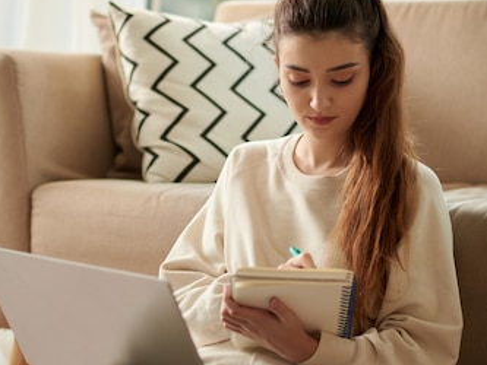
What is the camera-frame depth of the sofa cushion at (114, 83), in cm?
302.1
